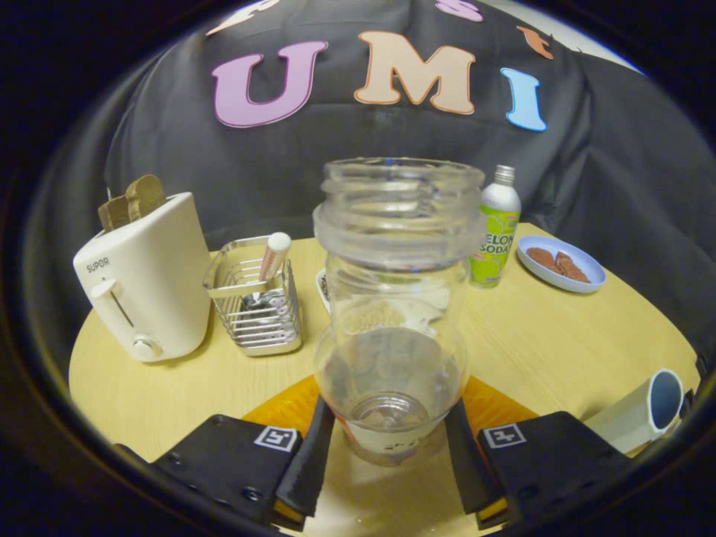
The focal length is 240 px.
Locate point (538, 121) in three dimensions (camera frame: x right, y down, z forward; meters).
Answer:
(0.555, -0.577, 0.486)

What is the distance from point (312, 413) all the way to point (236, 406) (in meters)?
0.129

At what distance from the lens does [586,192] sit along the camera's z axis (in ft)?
1.988

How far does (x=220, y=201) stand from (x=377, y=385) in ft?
1.987

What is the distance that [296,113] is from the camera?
0.444m

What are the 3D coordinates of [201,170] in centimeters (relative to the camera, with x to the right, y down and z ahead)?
(-39.4, -27.4, 46.1)

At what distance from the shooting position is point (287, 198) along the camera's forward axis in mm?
545

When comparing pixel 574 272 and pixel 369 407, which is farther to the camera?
pixel 574 272

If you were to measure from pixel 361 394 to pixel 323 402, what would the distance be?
0.095ft

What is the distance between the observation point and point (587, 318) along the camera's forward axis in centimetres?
23.0

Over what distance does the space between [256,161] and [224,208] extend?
0.150m

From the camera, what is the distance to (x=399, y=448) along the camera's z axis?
96mm

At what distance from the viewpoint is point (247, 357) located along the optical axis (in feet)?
0.700

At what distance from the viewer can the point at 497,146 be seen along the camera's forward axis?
53.8 cm

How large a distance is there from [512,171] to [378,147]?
370mm

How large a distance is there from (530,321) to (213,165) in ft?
2.337

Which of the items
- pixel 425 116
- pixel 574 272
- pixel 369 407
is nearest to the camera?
pixel 369 407

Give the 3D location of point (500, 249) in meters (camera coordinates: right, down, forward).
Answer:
(0.184, -0.031, 0.279)

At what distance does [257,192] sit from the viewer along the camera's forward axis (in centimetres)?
52.4

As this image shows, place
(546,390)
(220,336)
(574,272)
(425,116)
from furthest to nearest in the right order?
(425,116), (574,272), (220,336), (546,390)

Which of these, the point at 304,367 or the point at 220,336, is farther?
the point at 220,336

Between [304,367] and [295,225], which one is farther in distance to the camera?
[295,225]

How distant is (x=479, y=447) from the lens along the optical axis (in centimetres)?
5.5
